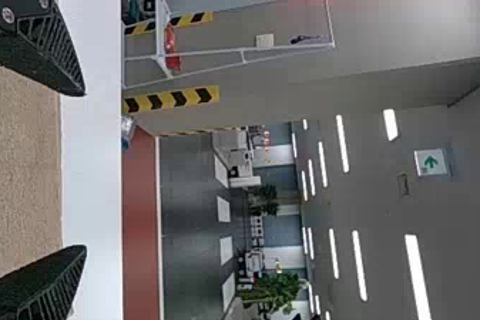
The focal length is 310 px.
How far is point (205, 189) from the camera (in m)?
5.762
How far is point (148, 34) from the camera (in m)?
2.438
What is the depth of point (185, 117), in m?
2.608
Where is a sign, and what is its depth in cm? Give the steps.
Location: (432, 167)
Opposite edges: (417, 163), (445, 161)
Size in pixels = √((445 - 417)² + (163 - 161)²) = 28 px
Actual size ≈ 23.0 cm
Distance = focal length · actual size / size in pixels = 310 · 23.0 / 28 = 254.6 cm
